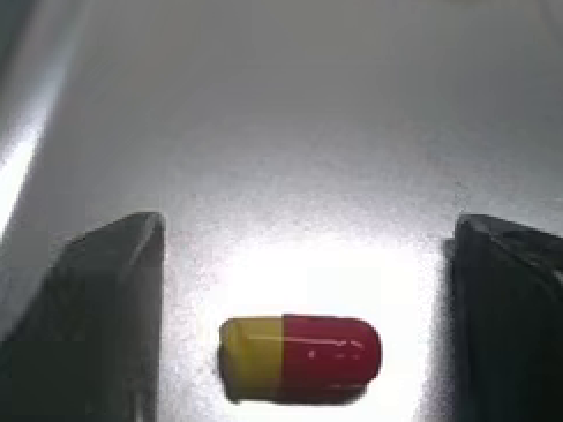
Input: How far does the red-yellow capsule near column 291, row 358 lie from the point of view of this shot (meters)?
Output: about 0.092 meters
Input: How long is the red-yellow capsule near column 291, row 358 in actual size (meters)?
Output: about 0.016 meters
